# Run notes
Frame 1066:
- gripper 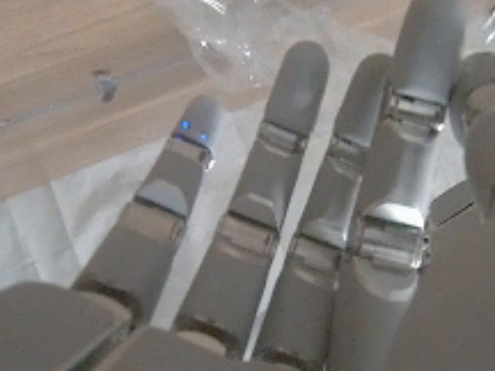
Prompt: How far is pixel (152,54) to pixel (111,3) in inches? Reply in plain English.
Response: Pixel (152,54) and pixel (111,3) sit about 3.8 inches from each other.

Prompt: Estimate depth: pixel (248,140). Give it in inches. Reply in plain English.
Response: From the viewpoint of this photo, pixel (248,140) is 27.2 inches away.

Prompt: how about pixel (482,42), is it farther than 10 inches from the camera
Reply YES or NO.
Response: YES.

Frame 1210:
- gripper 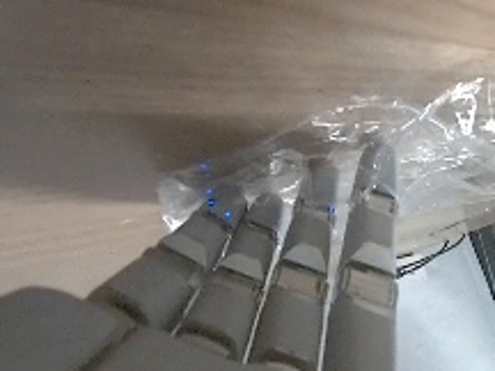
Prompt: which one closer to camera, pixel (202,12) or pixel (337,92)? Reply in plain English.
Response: Looking at pixel (202,12) and pixel (337,92), what sits nearer the lens is pixel (202,12).

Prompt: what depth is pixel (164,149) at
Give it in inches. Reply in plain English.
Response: Along the camera's viewing axis, pixel (164,149) is 5.6 inches out.

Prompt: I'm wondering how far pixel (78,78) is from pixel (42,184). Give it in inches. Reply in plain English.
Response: The distance of pixel (42,184) from pixel (78,78) is about 2.0 inches.

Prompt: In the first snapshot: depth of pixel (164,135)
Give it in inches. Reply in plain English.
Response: Looking through the camera, pixel (164,135) is about 26.9 inches away.

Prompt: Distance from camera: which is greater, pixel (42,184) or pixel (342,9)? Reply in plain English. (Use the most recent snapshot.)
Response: Between pixel (342,9) and pixel (42,184), the one that lies farther from the camera is pixel (42,184).

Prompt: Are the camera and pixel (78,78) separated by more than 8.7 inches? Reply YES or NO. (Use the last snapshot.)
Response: NO.

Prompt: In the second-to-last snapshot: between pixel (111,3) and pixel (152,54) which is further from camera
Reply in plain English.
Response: Of the two, pixel (111,3) and pixel (152,54), the farther is pixel (152,54).

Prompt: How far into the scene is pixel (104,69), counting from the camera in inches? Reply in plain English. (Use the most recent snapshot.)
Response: The distance between the lens and pixel (104,69) is 4.0 inches.

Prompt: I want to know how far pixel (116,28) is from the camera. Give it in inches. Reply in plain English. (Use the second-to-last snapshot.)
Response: Pixel (116,28) sits 13.3 inches from the camera.

